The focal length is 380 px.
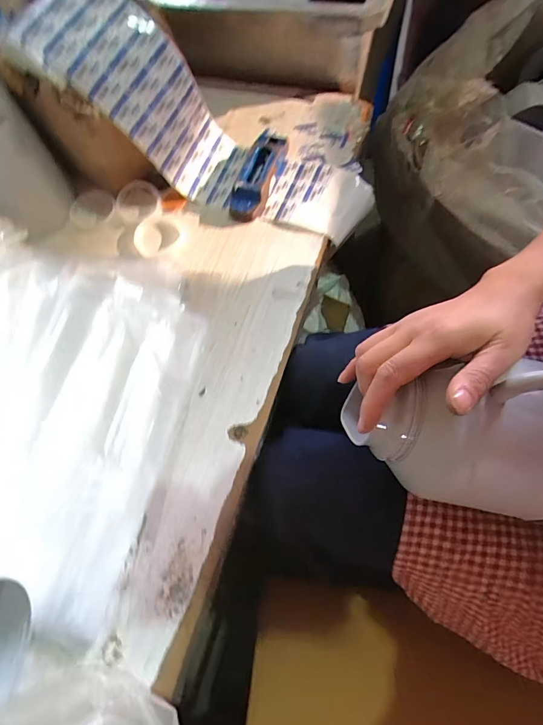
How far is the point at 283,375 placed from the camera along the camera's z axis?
1.358ft

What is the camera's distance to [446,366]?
0.291 m

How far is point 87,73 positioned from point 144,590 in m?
0.512

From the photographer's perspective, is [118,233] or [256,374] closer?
[256,374]

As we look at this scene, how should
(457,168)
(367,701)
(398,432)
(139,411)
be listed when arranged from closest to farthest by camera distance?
(398,432), (139,411), (367,701), (457,168)

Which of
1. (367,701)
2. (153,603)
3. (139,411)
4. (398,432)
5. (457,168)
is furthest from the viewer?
(457,168)

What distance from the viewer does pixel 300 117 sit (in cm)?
54.5

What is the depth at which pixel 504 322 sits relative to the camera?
271 mm

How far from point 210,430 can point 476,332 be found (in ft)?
0.848

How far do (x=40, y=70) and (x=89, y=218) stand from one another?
16.2 centimetres

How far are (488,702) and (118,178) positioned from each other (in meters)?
0.777

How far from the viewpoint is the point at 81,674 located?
306 mm

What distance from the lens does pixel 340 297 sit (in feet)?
2.888

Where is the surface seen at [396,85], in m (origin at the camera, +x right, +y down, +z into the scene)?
(0.471, -1.040, 1.438)

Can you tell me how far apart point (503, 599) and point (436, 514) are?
0.096 meters

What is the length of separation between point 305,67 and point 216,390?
52.1 cm

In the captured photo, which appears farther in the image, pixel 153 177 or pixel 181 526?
pixel 153 177

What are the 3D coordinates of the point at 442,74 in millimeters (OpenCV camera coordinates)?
(301, -506, 674)

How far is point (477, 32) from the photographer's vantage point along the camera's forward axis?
68.7 centimetres

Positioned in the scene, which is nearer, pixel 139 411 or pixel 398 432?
pixel 398 432

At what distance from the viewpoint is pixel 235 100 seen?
0.591 meters

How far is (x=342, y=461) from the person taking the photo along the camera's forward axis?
1.266ft

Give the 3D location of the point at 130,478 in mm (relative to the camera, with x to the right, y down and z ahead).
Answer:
(-137, 113, 371)
